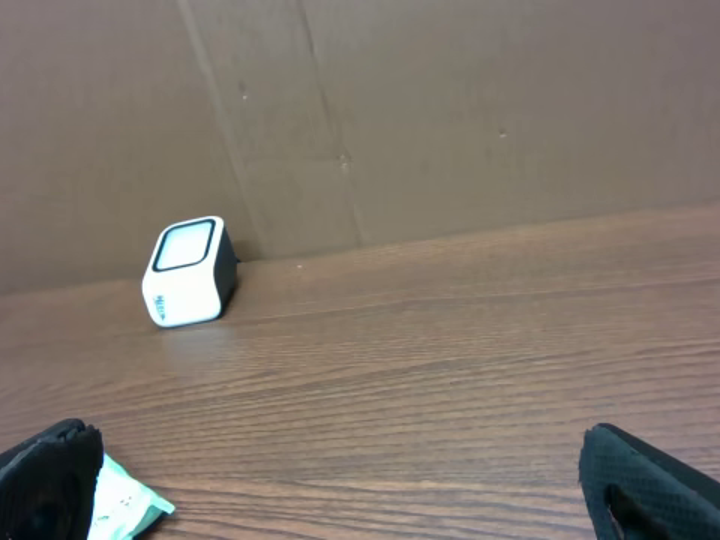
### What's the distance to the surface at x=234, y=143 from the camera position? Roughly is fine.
63 centimeters.

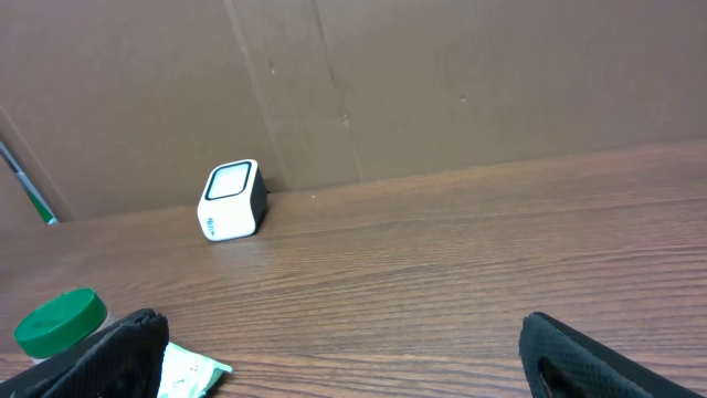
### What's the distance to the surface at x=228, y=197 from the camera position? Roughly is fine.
56 centimeters.

